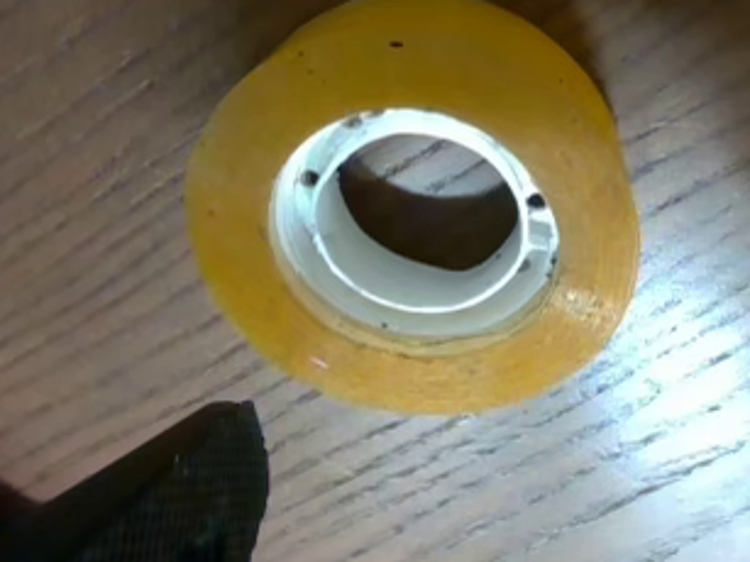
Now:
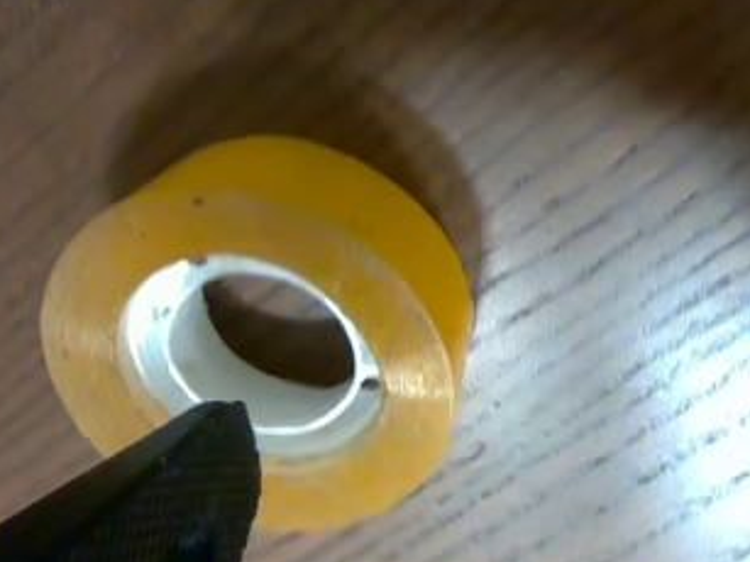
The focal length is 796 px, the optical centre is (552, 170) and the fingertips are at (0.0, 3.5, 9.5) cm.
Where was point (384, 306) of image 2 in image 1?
[582, 174]
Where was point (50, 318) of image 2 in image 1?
[199, 169]
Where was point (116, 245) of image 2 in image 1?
[290, 89]
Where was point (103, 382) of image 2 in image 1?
[247, 247]
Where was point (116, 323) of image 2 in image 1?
[271, 180]
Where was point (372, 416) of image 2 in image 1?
[536, 294]
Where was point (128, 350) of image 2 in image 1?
[275, 213]
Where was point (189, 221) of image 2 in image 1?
[381, 66]
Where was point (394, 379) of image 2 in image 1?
[573, 255]
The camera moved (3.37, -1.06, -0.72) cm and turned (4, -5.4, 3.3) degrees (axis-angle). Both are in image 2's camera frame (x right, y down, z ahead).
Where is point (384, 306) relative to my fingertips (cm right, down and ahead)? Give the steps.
Same point in image 1: (582, 174)
Lens distortion: small
With the camera's turn undone = (582, 174) rotated by (-4, 5.4, -3.3) degrees = (660, 226)
Shift in x = 660 - 384 = 276 px
Pixels from centre = 660 - 552 = 108 px
Depth = (focal length * move right - pixels from centre * move ahead) / shift = (796 * 3.37 - 108 * (-0.72)) / 276 = (2682.52 - (-77.76)) / 276 = 2760.28 / 276 = 10.0 cm
Right of the camera = (x - centre x) * depth / focal length = (384 - 552) * 10.0 / 796 = -2.1 cm
Down from the camera = (y - centre y) * depth / focal length = (306 - 170) * 10.0 / 796 = 1.7 cm
Offset = (right, down, depth) - fingertips = (-2.1, 1.7, 10.0) - (0.0, 3.5, 9.5) = (-2.1, -1.8, 0.5) cm
Would the fingertips close on that exact spot? maybe
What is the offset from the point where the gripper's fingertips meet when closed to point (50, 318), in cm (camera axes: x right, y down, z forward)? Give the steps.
Same point in image 1: (199, 169)
Lens distortion: small
With the camera's turn undone = (199, 169) rotated by (-4, 5.4, -3.3) degrees = (287, 241)
Shift in x = 287 - 50 = 237 px
Pixels from centre = 287 - 552 = -265 px
Depth = (focal length * move right - pixels from centre * move ahead) / shift = (796 * 3.37 - (-265) * (-0.72)) / 237 = (2682.52 - 190.8) / 237 = 2491.72 / 237 = 10.5 cm
Right of the camera = (x - centre x) * depth / focal length = (50 - 552) * 10.5 / 796 = -6.6 cm
Down from the camera = (y - centre y) * depth / focal length = (318 - 170) * 10.5 / 796 = 2.0 cm
Offset = (right, down, depth) - fingertips = (-6.6, 2.0, 10.5) - (0.0, 3.5, 9.5) = (-6.6, -1.5, 1.0) cm
Would the fingertips close on that exact spot? no
